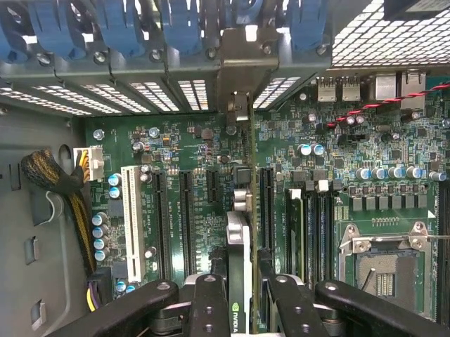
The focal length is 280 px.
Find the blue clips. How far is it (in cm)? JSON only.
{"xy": [179, 29], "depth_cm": 8.8}
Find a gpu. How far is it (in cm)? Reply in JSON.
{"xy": [239, 281], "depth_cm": 13.6}
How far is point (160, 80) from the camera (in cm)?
11.3
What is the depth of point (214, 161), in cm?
21.2
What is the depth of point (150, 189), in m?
0.210
